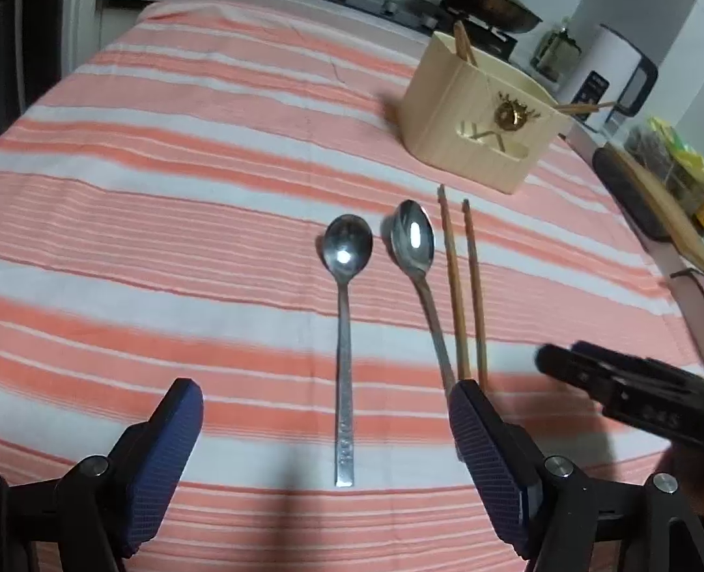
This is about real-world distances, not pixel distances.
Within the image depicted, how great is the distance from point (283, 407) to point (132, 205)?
0.551 ft

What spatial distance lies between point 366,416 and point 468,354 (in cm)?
9.5

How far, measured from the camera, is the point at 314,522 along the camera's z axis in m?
0.164

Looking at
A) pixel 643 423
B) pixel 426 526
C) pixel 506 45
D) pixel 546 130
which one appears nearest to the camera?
pixel 643 423

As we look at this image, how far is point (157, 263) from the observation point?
0.220 m

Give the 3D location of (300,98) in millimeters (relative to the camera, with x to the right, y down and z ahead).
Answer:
(-55, -210, 414)

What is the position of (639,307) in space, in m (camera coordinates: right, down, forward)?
(0.375, 0.029, 0.426)

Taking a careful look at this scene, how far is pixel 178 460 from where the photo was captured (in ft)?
0.292

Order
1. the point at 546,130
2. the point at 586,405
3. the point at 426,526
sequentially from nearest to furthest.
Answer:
the point at 426,526
the point at 586,405
the point at 546,130

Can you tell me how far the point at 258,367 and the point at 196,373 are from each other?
33mm

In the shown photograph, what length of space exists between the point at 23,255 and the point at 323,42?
0.558m

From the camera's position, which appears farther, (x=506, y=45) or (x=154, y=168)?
(x=506, y=45)

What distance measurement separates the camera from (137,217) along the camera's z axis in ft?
0.770

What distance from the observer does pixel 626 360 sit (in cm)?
23.2

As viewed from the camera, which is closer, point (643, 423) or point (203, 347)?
point (643, 423)

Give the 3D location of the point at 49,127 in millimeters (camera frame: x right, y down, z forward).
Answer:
(-258, -136, 253)

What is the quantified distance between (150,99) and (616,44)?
88.7cm

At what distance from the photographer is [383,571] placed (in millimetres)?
158

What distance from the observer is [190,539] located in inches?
5.45

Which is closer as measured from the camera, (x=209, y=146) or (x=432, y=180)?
(x=209, y=146)

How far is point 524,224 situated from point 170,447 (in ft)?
1.396

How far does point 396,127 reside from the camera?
1.473ft

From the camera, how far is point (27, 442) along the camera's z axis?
130 mm
